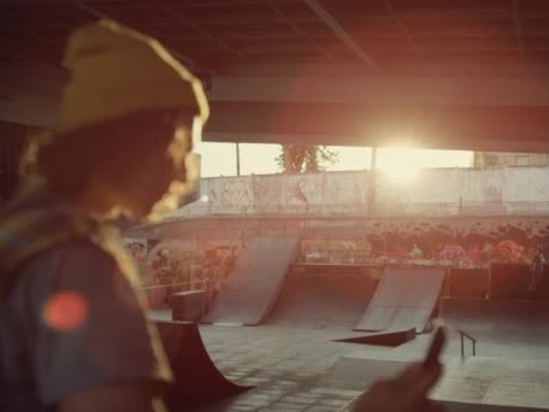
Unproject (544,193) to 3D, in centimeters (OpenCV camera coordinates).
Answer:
(1510, -71, 4033)

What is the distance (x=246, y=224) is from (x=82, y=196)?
44.1 metres

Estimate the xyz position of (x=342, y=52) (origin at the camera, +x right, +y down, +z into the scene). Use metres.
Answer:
(1.12, -2.52, 12.01)

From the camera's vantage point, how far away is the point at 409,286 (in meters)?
22.0

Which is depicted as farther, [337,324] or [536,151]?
[337,324]

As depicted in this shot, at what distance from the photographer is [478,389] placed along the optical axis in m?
11.8

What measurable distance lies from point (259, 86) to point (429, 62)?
10.5 feet

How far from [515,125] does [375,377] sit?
5.70 meters

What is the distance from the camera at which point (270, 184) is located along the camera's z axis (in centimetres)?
4852

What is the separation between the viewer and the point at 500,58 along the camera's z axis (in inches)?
459

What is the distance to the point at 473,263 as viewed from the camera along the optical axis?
120 ft

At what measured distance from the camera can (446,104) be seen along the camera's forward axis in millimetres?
12665

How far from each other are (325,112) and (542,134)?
14.1 feet

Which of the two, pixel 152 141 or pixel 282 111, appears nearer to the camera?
pixel 152 141

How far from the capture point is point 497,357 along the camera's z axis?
14.8 m

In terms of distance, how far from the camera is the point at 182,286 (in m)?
27.4

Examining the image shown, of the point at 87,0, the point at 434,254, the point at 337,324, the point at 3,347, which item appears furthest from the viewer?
the point at 434,254

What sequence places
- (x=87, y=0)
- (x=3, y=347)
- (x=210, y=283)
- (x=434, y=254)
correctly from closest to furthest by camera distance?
(x=3, y=347), (x=87, y=0), (x=210, y=283), (x=434, y=254)

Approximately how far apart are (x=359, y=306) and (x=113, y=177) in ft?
71.4

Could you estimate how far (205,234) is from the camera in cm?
4711

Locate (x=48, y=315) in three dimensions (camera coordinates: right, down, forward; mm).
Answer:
(-382, 184, 1258)

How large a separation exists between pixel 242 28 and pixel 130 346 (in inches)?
395

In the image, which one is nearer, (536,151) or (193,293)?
(536,151)
